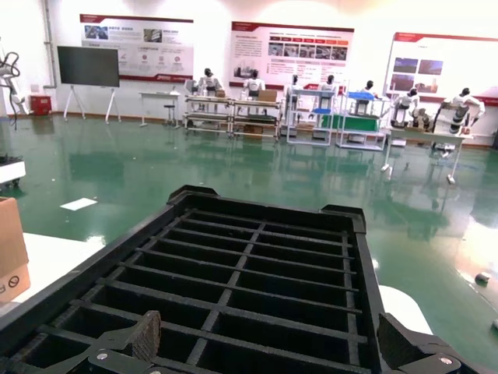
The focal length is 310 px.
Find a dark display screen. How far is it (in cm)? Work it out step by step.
Location: (88, 65)
Opposite edges: (58, 64), (118, 68)
Size in the image = sqrt((118 - 58)**2 + (68 - 64)**2) = 60 px
True size ~ 124.4 cm
Distance = focal length * true size / size in the image = 310 * 124.4 / 60 = 642.7 cm
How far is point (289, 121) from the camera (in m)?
5.933
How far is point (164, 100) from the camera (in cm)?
643.6
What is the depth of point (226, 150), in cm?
499.3
